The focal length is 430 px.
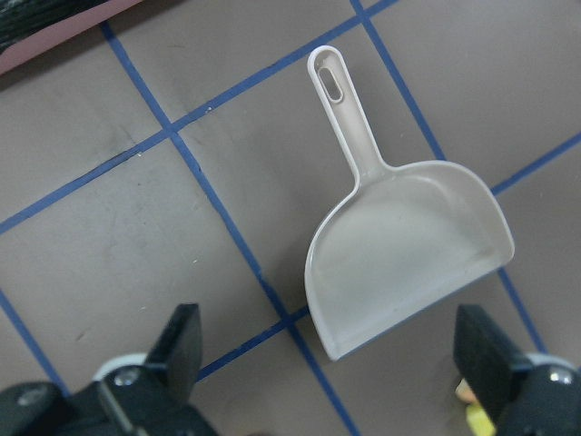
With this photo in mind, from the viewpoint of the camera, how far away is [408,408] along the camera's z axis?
19.51 inches

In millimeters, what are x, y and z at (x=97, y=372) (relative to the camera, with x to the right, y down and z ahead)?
(-225, 176, 476)

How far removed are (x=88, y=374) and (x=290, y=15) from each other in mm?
452

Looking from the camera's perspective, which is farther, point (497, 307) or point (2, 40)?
point (497, 307)

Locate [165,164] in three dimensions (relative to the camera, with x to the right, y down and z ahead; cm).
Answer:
(-14.2, -5.5, 45.7)

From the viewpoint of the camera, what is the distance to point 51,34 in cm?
40.4

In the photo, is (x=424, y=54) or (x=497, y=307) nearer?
(x=424, y=54)

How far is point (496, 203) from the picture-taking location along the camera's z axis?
0.440 metres

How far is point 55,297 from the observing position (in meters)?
0.466

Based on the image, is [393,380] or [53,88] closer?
[53,88]

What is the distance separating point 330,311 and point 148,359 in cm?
34.9

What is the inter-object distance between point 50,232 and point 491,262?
0.476 m

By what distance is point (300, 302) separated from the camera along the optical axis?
0.479 meters

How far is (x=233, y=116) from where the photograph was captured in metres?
0.455

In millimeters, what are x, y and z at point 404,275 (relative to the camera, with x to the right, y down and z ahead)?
(113, 63, 450)

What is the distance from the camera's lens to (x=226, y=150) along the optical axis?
1.505 ft

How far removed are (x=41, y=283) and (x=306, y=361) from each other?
1.005ft

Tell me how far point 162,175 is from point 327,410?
1.066 ft

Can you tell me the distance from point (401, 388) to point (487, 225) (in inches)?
8.31

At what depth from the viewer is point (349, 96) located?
0.436 m

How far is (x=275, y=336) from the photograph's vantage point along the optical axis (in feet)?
1.578
